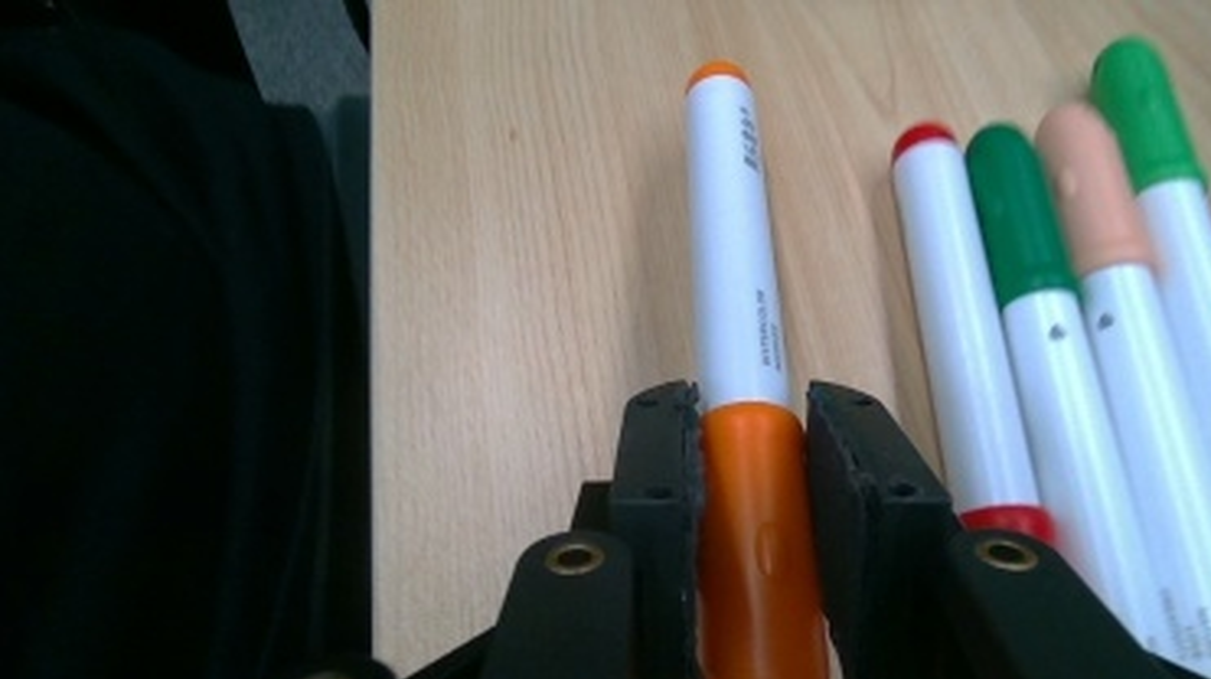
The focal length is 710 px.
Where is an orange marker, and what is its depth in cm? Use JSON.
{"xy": [739, 308], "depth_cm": 11.2}
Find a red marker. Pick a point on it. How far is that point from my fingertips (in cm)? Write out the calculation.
Where the fingertips would meet: pixel (746, 434), depth ≈ 11.2 cm
Red marker: pixel (961, 377), depth ≈ 13.1 cm
Forward = object depth - fingertip depth = 13.1 - 11.2 = 1.9 cm
Right of the fingertips ≈ 4.1 cm
Down from the fingertips ≈ -0.9 cm
Total distance = √(forward² + right² + down²) = √(1.9² + 4.1² + (-0.9)²) = 4.6 cm
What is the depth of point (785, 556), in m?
0.088
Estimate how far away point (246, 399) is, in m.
0.162
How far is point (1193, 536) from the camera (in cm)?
11.8
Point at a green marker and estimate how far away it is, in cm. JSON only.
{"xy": [1059, 377], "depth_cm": 12.9}
